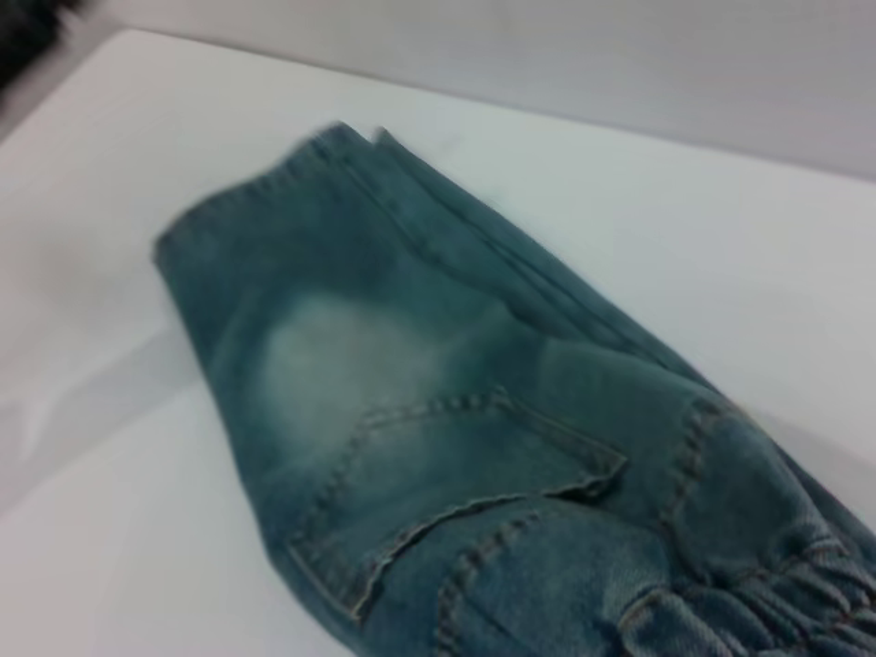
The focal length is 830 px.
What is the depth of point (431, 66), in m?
0.558
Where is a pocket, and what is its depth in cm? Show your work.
Position in the image: (433, 461)
Edges: (291, 554), (552, 418)
Size in pixels = sqrt((552 - 291)^2 + (554 - 418)^2) = 294 px
Real size: about 14.5 cm
Distance from the camera = focal length * real size / size in pixels = 830 * 14.5 / 294 = 40.9 cm
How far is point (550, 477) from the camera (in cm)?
38.3
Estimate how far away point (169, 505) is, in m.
0.473
